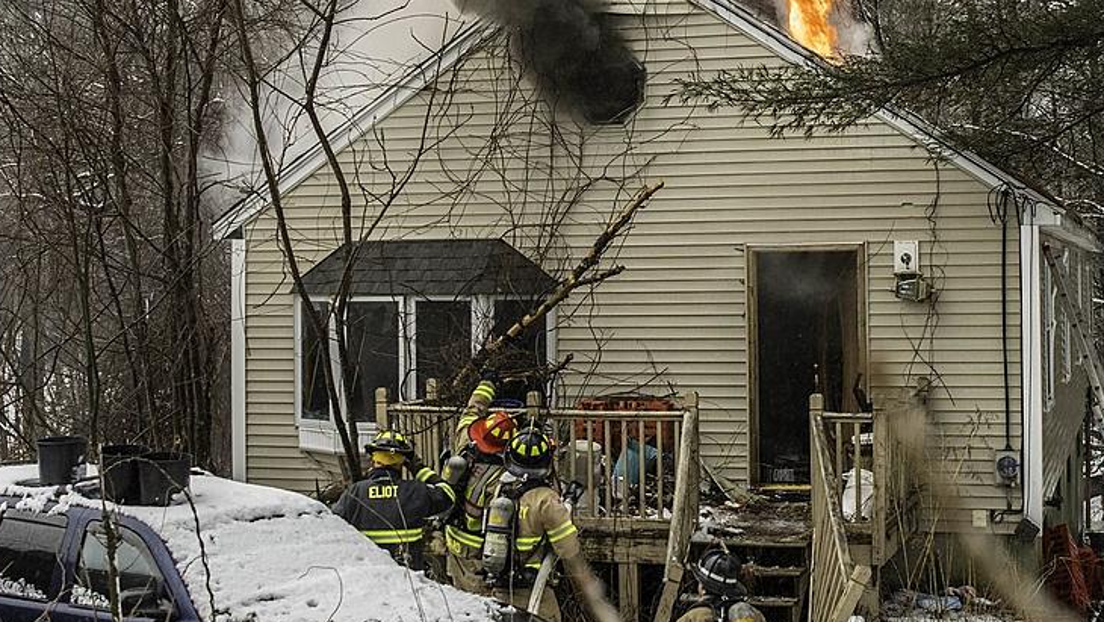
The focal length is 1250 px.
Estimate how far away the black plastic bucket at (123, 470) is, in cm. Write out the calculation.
Edges: (120, 443), (120, 504)
Real size ≈ 34.7 cm
Apparent size = 504 - 443 = 61 px
Depth = focal length · real size / apparent size = 1250 · 34.7 / 61 = 711.1 cm
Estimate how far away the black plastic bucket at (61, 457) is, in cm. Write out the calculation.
Edges: (60, 435), (60, 486)
Real size ≈ 30.1 cm
Apparent size = 486 - 435 = 51 px
Depth = focal length · real size / apparent size = 1250 · 30.1 / 51 = 737.7 cm
